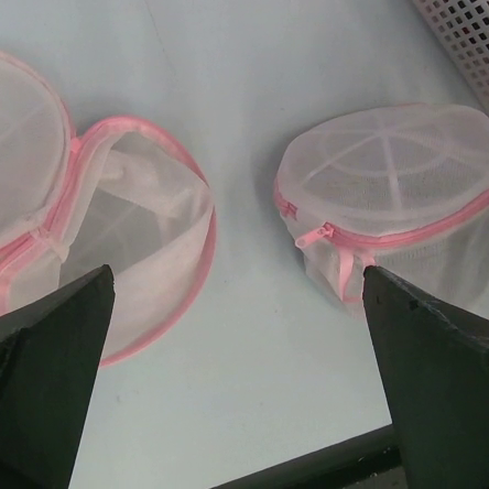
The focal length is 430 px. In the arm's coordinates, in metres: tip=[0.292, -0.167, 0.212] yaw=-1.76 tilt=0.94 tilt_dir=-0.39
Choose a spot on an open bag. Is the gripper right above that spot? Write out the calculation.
Open bag: pixel (141, 249)
Where the gripper would land: (177, 259)
Offset right in the image ~ -0.025 m
Offset up in the image ~ 0.006 m
Image right, in the arm's axes = (cos(yaw), sin(yaw)) = (cos(-1.76), sin(-1.76)) = (-0.188, -0.982)
Image up, in the arm's axes = (-sin(yaw), cos(yaw)) = (0.982, -0.188)
Move = offset right * image right + offset up * image up = -0.025 * (-0.188, -0.982) + 0.006 * (0.982, -0.188) = (0.011, 0.023) m
New position = tip + move = (0.292, -0.167) + (0.011, 0.023) = (0.303, -0.144) m
Length of the move = sqrt(0.011**2 + 0.023**2) = 0.025 m
Lined up (within 0.02 m)? 0.025 >= 0.02, so no
